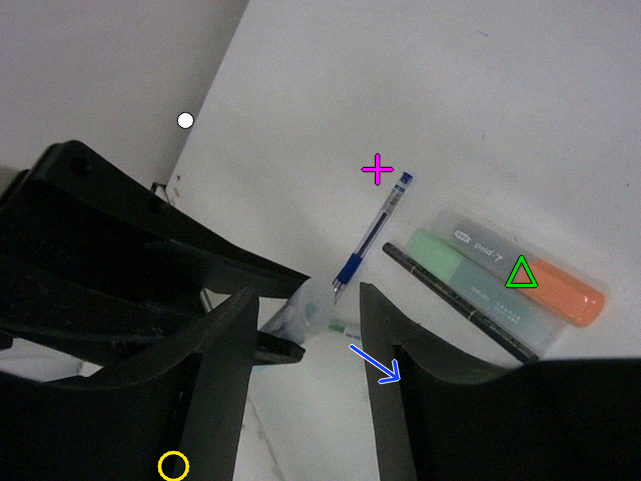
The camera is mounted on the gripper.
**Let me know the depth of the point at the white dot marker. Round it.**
Around 69 centimetres

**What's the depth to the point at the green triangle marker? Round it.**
Around 24 centimetres

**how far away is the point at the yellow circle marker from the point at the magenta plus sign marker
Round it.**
Around 31 centimetres

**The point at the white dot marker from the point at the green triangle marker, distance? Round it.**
Around 62 centimetres

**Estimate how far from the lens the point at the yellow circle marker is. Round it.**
Around 7 centimetres

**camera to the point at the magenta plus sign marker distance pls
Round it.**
Around 35 centimetres

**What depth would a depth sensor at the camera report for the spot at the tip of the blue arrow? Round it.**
Around 8 centimetres

